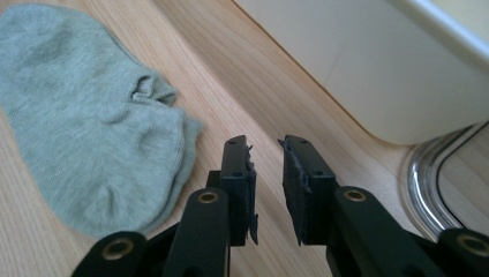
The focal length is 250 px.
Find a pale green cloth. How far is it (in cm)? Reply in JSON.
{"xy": [106, 140], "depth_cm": 14.4}
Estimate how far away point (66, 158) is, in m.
0.142
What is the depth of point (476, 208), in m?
0.122
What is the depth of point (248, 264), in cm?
12.1
